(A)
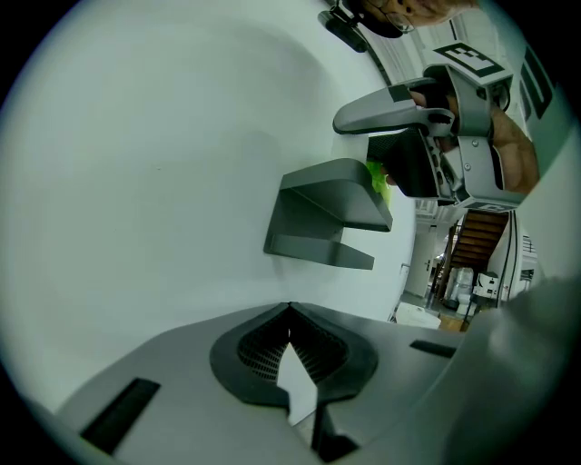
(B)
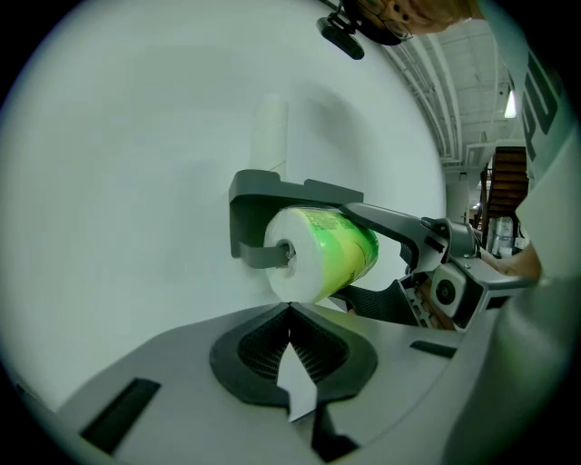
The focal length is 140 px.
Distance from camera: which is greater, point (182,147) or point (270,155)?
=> Looks like point (182,147).
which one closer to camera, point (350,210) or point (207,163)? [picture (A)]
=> Point (207,163), it seems.
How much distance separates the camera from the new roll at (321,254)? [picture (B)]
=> Roughly 10.2 centimetres.
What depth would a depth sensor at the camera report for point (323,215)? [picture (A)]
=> I'd say 22.0 centimetres.
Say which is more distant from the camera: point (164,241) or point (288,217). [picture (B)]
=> Point (164,241), I'd say.
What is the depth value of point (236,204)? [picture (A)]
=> Approximately 13.2 centimetres.
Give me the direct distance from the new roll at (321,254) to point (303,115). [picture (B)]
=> ~26.7 centimetres
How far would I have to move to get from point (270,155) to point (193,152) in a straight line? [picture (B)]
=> Around 12.3 centimetres, point to point.
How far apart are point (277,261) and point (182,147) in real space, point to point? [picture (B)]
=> The distance is about 19.8 centimetres.
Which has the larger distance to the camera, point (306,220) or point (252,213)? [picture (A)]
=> Point (306,220) sits farther back.
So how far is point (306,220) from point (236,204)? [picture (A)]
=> That's roughly 10.1 centimetres.
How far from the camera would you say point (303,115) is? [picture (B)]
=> Around 21.3 centimetres.
